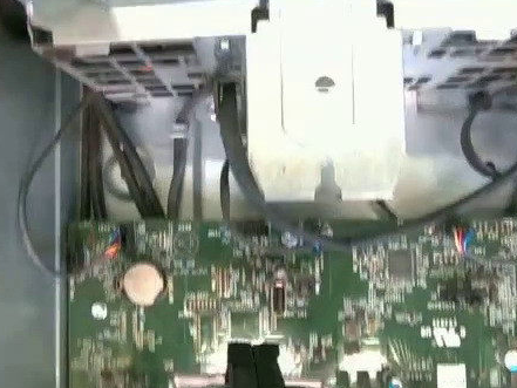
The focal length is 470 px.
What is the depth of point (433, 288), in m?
0.218
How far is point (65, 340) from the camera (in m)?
0.231
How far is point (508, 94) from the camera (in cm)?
22.9
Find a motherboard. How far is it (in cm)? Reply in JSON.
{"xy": [402, 319], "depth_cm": 21.8}
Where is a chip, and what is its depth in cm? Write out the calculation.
Position in the image: (400, 264)
Edges: (400, 250), (400, 280)
Size in the image = 280 - 250 = 30 px
True size ≈ 1.4 cm
Depth = focal length × true size / size in the image = 470 × 1.4 / 30 = 21.9 cm
